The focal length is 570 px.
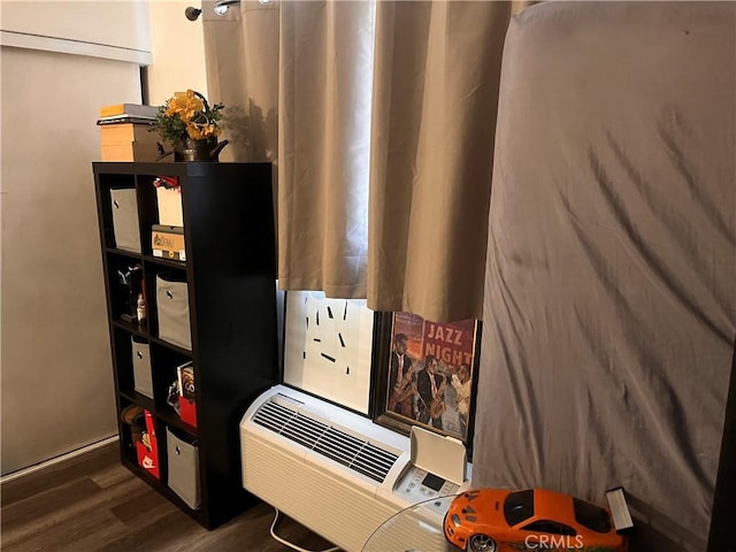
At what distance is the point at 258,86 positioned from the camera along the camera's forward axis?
1725 millimetres

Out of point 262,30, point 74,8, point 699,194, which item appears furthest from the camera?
point 74,8

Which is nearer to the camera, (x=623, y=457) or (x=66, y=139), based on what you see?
(x=623, y=457)

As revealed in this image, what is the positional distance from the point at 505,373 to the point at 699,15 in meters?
0.66

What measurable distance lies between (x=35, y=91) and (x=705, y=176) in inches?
83.2

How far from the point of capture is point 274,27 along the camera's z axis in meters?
1.65

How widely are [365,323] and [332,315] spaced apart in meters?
0.13

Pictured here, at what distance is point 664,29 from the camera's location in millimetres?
865

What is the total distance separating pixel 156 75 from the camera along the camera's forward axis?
88.7 inches

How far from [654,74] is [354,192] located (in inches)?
33.0

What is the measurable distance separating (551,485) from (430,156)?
771 mm

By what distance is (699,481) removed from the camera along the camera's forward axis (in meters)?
0.91

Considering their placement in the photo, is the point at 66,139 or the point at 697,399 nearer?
the point at 697,399

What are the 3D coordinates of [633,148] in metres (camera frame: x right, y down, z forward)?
(0.42, -0.20, 0.90)

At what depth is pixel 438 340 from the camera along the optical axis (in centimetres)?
161

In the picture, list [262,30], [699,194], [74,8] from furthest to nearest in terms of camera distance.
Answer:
[74,8] → [262,30] → [699,194]

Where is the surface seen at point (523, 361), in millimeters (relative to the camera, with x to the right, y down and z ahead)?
(292, 161, 1062)

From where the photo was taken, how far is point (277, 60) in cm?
167

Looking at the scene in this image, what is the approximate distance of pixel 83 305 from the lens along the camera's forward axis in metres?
2.28

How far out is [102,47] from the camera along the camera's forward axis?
211 centimetres

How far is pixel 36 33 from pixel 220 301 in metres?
1.15

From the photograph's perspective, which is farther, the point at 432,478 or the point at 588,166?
the point at 432,478

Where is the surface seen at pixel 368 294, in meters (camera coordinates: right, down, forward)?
(0.00, 0.05, 1.50)
